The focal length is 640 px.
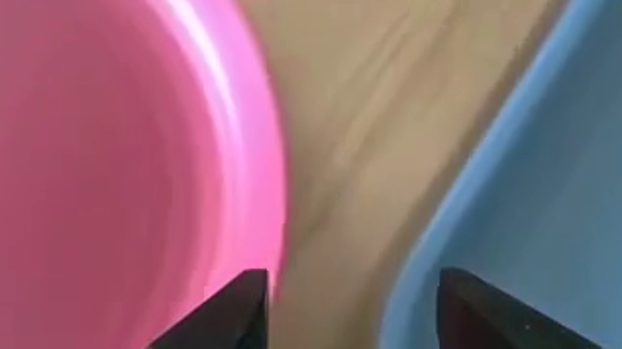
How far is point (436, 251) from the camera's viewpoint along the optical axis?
0.20 metres

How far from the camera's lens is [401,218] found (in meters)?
0.23

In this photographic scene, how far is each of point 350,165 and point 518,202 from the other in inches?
2.49

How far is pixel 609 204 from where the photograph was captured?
23.9 centimetres

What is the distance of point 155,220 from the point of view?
21.4 cm

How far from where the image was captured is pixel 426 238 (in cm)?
20.5

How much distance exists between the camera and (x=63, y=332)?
203 millimetres

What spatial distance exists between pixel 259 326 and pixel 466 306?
0.097 ft

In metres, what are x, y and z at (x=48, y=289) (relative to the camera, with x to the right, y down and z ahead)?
(-0.086, 0.037, 0.204)

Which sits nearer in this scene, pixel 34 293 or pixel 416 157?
pixel 34 293

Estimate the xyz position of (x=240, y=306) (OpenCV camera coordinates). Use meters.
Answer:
(-0.010, 0.018, 0.087)

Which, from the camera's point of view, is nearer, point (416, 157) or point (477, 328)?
point (477, 328)

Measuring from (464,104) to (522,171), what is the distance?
33 mm

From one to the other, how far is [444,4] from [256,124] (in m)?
0.10

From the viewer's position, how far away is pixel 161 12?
0.683ft

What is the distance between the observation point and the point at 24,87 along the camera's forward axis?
0.706ft

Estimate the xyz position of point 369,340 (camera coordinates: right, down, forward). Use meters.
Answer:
(0.020, 0.057, 0.218)

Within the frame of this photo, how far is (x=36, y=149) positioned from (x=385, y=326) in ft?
0.42

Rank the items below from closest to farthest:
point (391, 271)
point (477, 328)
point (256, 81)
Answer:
point (477, 328)
point (256, 81)
point (391, 271)

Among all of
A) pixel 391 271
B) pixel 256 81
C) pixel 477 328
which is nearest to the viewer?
pixel 477 328

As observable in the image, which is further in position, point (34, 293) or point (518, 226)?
point (518, 226)

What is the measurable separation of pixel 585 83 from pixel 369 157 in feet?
0.29

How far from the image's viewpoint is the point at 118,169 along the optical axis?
0.21 meters
